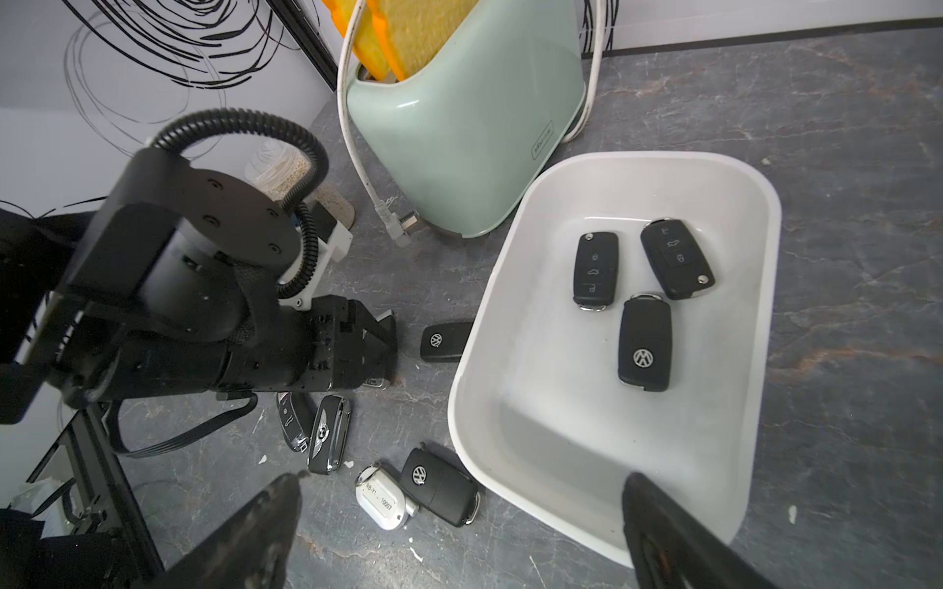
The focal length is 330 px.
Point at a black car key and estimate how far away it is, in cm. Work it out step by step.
Pixel: (673, 250)
Endpoints: (657, 220), (693, 293)
Size in the image = sqrt((693 - 657)**2 + (293 - 220)**2) = 81 px
True size ~ 6.4 cm
Distance from the camera = focal length * true size / size in the image = 330 * 6.4 / 81 = 26.1 cm
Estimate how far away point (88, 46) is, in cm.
46.6
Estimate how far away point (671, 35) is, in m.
0.396
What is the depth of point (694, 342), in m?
0.239
